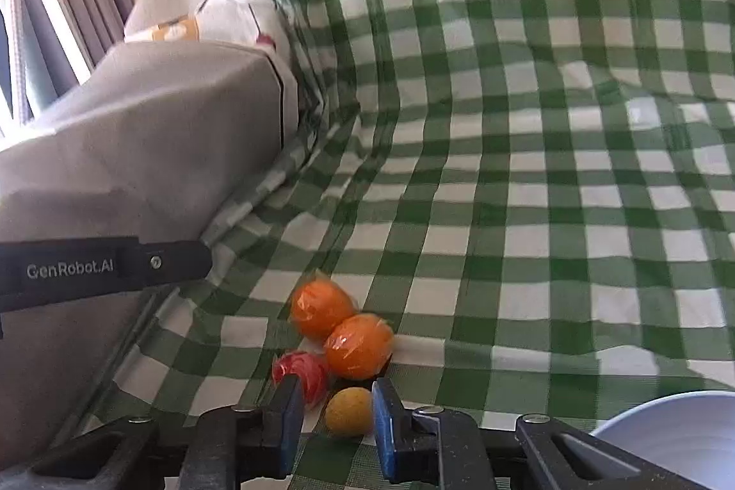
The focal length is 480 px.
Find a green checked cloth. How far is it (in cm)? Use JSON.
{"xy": [567, 230], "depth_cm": 33.0}
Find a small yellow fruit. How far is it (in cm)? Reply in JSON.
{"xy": [347, 411], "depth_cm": 24.4}
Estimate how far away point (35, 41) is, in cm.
64.5
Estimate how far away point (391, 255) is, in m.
0.36
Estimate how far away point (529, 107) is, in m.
0.45
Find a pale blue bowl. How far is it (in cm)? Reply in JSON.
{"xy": [714, 442], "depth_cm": 17.1}
